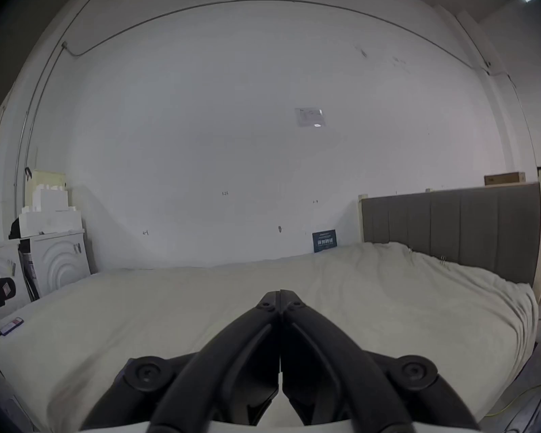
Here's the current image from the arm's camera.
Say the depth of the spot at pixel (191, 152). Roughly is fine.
1.2 m
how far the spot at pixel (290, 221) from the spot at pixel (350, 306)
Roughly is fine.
0.9 m
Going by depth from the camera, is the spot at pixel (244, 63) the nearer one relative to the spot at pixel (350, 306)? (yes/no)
no
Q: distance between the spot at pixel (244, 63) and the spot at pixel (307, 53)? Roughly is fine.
0.6 m
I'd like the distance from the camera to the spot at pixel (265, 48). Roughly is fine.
1.3 m
